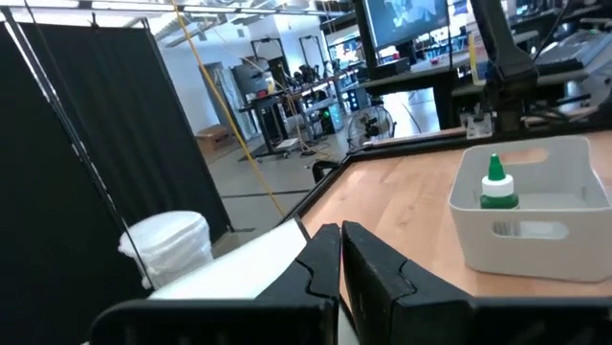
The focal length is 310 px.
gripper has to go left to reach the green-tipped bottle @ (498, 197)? No.
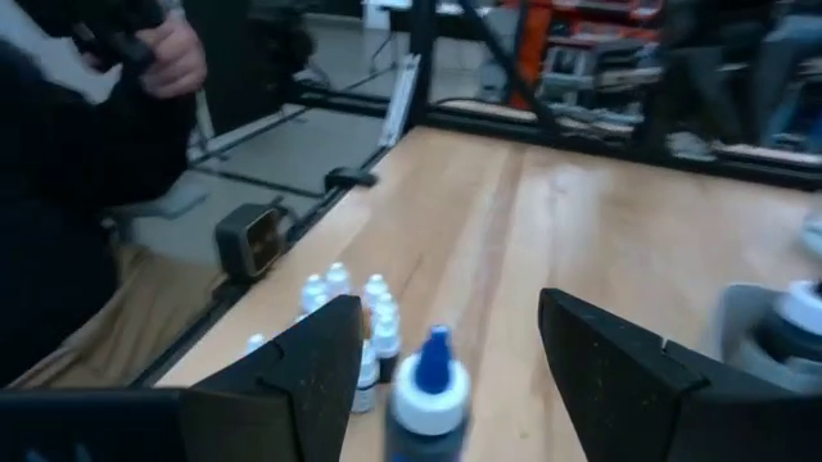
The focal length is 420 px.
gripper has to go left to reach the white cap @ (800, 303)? No.
